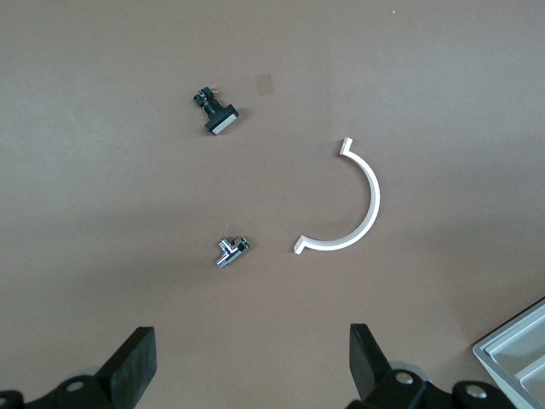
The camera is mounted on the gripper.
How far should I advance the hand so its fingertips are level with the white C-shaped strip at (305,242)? 0.357 m
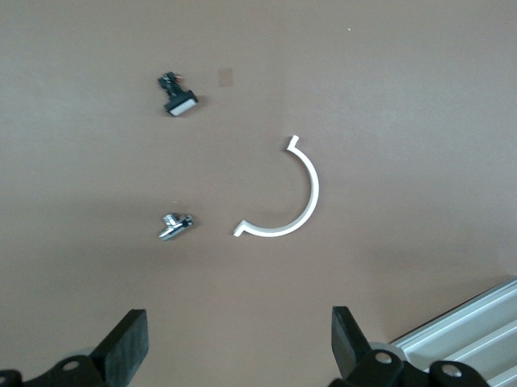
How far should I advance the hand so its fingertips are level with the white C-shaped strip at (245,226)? 0.367 m
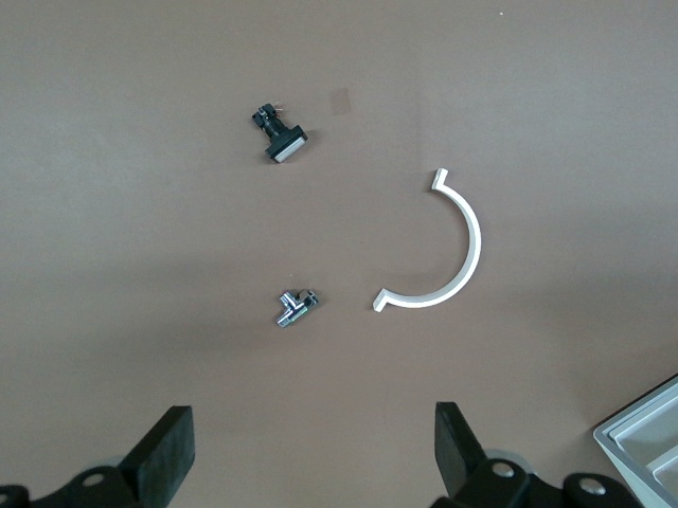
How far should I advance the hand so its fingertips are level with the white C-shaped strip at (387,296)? 0.359 m
